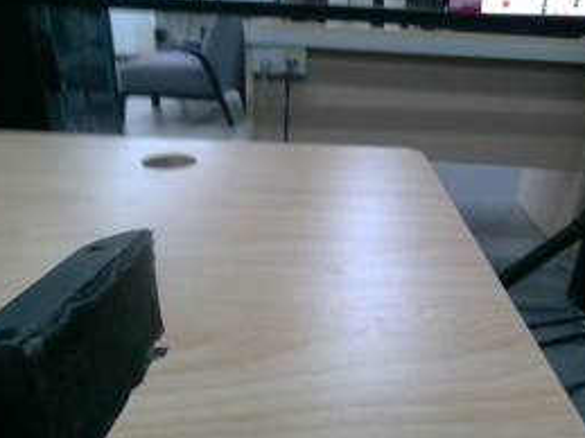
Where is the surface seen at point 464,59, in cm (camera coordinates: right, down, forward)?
(54.5, -50.4, 151.1)

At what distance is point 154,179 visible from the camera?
426 mm

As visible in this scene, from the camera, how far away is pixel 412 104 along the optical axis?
159.1 cm

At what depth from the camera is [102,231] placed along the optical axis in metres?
0.329

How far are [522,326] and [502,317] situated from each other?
0.011m

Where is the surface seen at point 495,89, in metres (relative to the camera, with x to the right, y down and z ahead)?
(0.657, -0.419, 1.531)

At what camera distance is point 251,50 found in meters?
1.583

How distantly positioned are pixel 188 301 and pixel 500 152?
5.183 feet

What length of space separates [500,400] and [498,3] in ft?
6.399

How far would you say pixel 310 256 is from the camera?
297 millimetres

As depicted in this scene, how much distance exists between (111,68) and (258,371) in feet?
7.153

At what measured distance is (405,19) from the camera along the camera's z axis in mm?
1153

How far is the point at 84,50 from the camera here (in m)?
1.884

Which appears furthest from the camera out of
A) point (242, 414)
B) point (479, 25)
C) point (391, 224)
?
point (479, 25)

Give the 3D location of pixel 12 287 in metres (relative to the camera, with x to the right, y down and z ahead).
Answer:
(-0.141, 0.035, 0.262)

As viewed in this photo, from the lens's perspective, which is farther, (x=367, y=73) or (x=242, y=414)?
(x=367, y=73)

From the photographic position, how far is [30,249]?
30.4cm

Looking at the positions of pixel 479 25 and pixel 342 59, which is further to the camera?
pixel 342 59

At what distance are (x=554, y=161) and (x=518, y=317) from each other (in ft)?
5.219

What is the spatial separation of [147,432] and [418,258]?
183 millimetres

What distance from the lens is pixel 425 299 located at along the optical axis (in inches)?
9.93

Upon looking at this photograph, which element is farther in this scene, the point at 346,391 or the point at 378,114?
the point at 378,114

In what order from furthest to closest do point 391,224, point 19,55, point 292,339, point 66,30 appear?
point 66,30 → point 19,55 → point 391,224 → point 292,339
